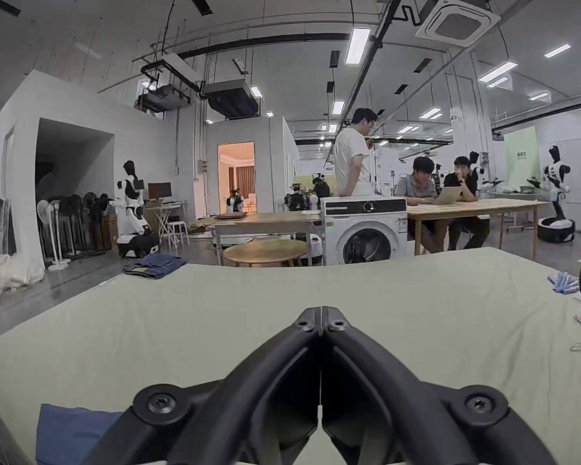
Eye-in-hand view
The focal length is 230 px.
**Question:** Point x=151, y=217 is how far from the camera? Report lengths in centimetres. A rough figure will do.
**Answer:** 430 centimetres

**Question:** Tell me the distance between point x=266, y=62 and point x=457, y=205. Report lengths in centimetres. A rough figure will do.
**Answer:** 743 centimetres

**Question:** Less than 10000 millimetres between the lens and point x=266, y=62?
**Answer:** yes

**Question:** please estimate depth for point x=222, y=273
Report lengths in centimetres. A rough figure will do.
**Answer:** 104 centimetres

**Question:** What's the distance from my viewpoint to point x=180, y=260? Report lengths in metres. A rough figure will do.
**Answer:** 1.14 metres

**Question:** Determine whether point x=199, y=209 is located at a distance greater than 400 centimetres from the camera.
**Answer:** yes

